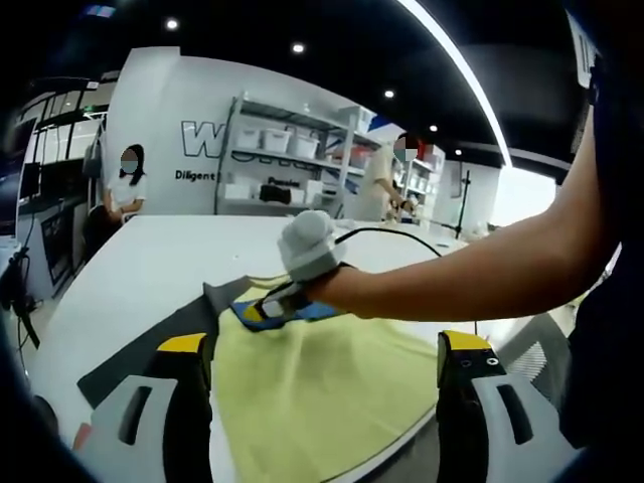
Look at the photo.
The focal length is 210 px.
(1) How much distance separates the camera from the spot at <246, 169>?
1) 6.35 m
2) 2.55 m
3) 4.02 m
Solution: 2) 2.55 m
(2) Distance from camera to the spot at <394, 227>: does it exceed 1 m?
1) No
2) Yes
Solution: 2) Yes
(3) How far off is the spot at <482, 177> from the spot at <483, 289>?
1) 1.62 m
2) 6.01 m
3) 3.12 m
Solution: 2) 6.01 m
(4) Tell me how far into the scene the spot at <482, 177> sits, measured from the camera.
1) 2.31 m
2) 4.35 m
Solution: 2) 4.35 m
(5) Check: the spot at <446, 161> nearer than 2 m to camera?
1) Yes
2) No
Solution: 2) No
